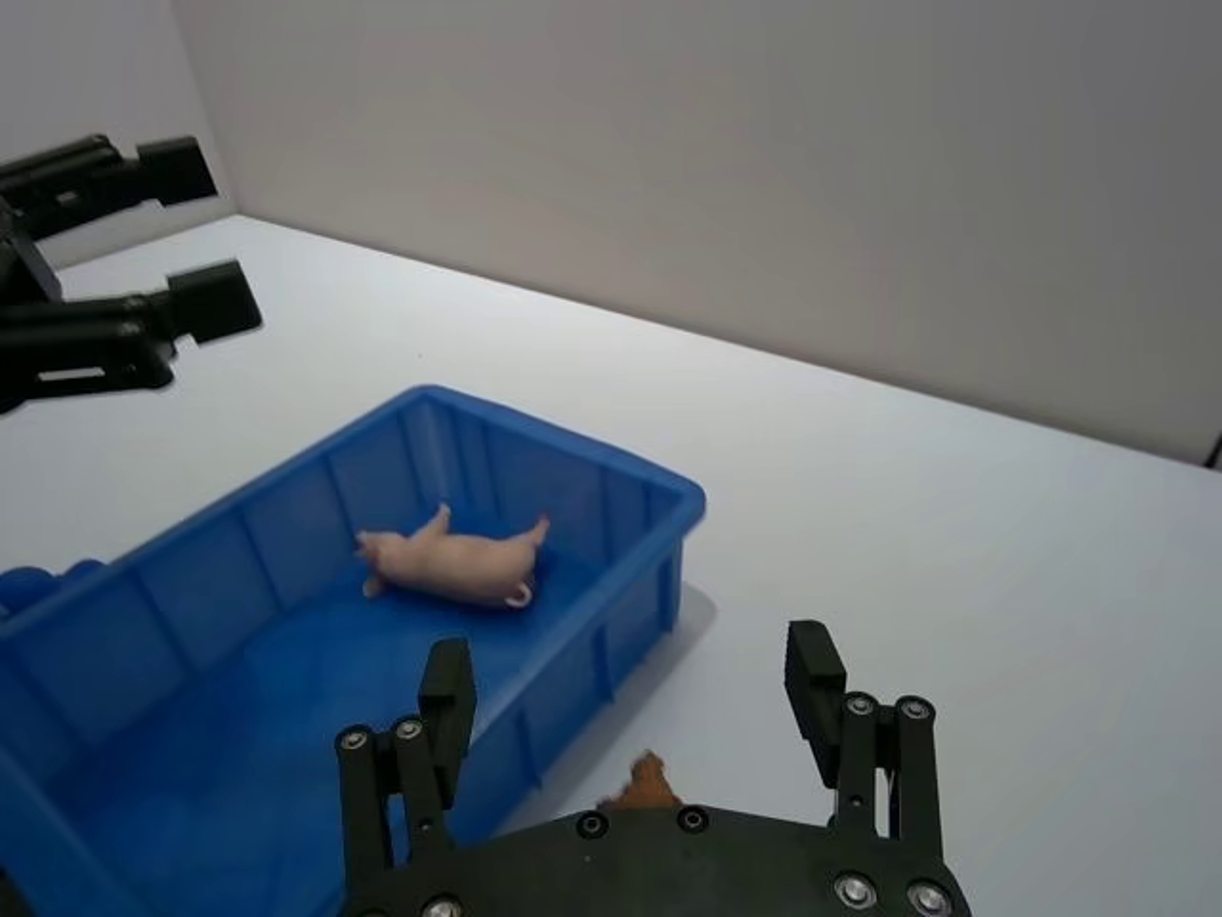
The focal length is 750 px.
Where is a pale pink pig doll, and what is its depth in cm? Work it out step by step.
Location: (464, 568)
Edge pixels: (360, 547), (535, 561)
Size in the image = sqrt((535 - 360)^2 + (561 - 547)^2) = 176 px
Real size ≈ 8.7 cm
Distance = focal length * real size / size in the image = 750 * 8.7 / 176 = 37.1 cm
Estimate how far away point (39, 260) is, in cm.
21.3
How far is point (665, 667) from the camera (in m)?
0.334
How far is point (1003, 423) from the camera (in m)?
0.478
